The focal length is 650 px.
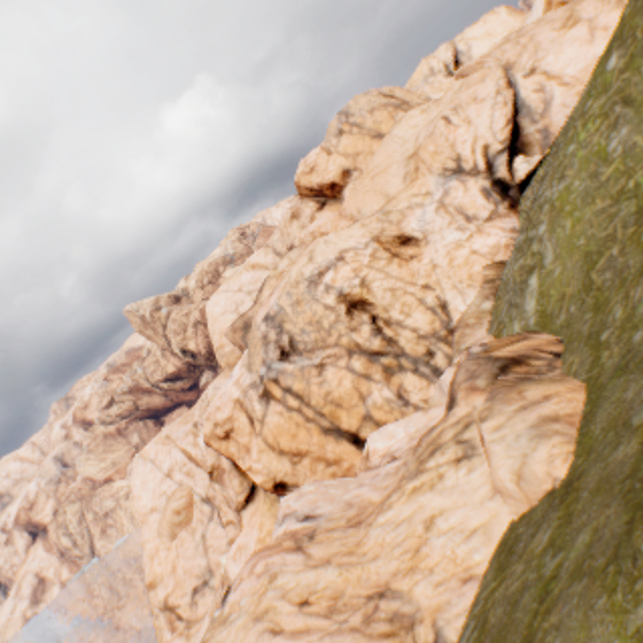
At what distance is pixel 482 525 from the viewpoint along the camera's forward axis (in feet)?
76.9

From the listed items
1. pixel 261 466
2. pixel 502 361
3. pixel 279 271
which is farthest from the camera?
pixel 279 271

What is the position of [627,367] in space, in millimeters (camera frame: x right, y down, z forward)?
(9237, 1274, 21417)

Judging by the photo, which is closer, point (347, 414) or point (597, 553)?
point (597, 553)

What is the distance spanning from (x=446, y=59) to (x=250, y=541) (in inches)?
2260

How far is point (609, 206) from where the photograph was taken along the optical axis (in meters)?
30.2

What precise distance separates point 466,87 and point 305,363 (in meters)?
24.1

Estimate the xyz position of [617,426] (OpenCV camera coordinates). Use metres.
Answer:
(7.84, 2.70, 18.95)

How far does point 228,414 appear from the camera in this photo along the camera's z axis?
51301 millimetres

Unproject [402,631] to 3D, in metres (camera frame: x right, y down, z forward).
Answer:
(2.31, 9.42, 21.32)

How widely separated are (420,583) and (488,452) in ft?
16.2

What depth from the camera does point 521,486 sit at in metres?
21.7

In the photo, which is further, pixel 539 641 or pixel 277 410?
pixel 277 410

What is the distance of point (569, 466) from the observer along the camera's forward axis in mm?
20771

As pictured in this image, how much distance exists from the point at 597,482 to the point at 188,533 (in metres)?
59.1

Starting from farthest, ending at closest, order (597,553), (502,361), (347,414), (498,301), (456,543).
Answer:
(347,414)
(498,301)
(502,361)
(456,543)
(597,553)

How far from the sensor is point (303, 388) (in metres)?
46.0

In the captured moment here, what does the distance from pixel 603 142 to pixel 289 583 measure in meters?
24.6

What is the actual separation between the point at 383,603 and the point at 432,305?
1035 inches

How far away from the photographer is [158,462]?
72.5 m

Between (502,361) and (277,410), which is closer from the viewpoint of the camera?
(502,361)

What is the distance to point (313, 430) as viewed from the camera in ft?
153

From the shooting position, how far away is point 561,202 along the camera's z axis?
33.7 metres
